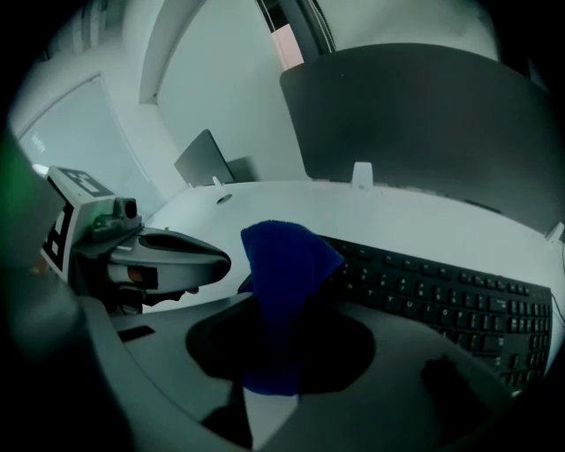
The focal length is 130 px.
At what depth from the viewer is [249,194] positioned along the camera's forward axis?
41.1 centimetres

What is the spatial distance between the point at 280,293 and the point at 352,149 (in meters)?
0.26

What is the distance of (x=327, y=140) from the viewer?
0.22m

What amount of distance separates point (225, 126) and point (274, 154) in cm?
31.4

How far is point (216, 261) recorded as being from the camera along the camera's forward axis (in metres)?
0.11

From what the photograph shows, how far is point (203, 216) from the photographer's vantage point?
429 mm

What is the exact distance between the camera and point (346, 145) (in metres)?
0.21

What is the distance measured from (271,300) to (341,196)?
24.8cm

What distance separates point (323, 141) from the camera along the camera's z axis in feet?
0.75

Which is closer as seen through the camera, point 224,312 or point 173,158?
point 224,312

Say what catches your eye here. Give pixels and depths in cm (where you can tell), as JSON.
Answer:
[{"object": "keyboard", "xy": [441, 292]}, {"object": "cloth", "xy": [287, 266], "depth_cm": 7.8}]

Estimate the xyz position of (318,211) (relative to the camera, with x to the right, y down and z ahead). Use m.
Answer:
(0.068, -0.028, 0.248)

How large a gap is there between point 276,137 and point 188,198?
671mm

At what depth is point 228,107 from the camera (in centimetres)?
45.2

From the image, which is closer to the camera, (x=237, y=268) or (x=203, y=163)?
(x=237, y=268)

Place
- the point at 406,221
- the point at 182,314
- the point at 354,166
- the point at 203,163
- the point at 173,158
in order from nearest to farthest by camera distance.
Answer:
the point at 182,314 < the point at 406,221 < the point at 354,166 < the point at 203,163 < the point at 173,158

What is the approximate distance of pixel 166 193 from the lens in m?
1.00

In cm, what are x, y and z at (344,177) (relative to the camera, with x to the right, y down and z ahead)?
(13.2, -10.5, 25.7)
